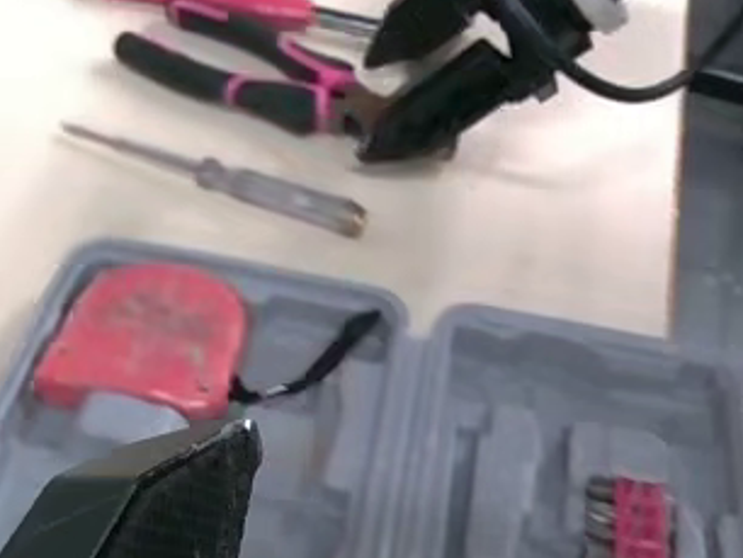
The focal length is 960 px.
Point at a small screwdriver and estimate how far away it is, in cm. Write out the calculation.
Position in the image: (282, 197)
Edge pixels: (61, 127), (364, 222)
Span in the image = sqrt((364 - 61)^2 + (222 - 127)^2) = 318 px
Actual span: about 13.4 cm
Depth = focal length * actual span / span in the image = 960 * 13.4 / 318 = 40.5 cm
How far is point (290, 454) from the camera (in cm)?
30.6
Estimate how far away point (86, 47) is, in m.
0.431
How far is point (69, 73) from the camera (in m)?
0.417
